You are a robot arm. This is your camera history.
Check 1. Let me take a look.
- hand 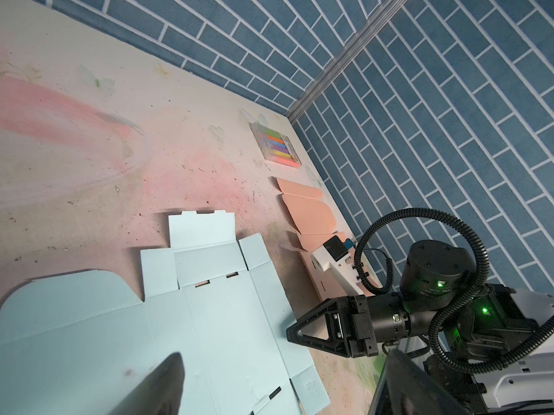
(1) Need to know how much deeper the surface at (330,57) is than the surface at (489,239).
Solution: 19.2 centimetres behind.
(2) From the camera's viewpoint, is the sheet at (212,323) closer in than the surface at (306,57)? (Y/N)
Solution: Y
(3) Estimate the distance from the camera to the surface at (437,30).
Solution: That's 64.7 centimetres.
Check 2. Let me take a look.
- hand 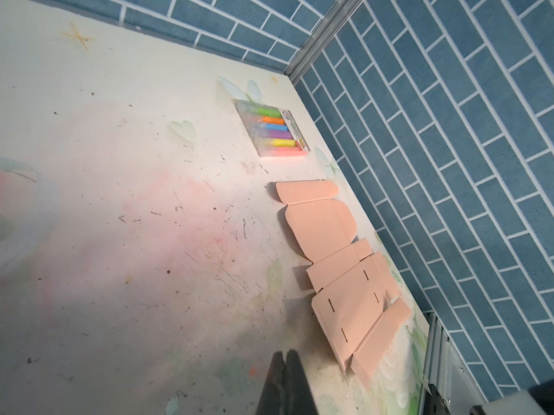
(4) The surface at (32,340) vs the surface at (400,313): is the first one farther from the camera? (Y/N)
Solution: N
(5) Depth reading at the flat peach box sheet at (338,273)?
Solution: Close to 40.5 centimetres.
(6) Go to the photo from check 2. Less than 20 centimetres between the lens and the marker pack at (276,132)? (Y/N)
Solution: N
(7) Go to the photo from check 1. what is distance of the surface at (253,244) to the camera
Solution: It's about 36.3 centimetres away.
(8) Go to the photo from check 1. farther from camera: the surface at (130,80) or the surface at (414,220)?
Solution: The surface at (414,220), I'd say.
